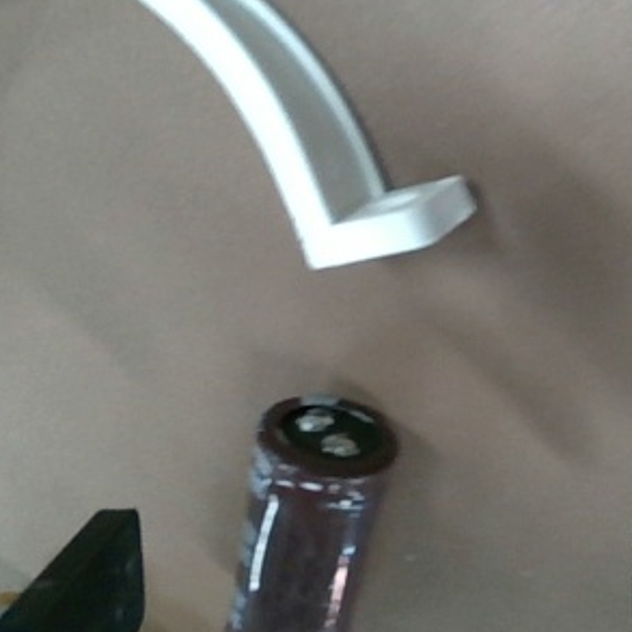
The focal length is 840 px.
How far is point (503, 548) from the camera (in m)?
0.187
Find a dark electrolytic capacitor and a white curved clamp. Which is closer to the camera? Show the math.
Dark electrolytic capacitor: at (309, 544), depth ~ 17.0 cm
White curved clamp: at (402, 212), depth ~ 14.8 cm
Compare the depths: 14.8 < 17.0
Closer to the camera: white curved clamp
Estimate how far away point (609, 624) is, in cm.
18.5
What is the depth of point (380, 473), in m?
0.171
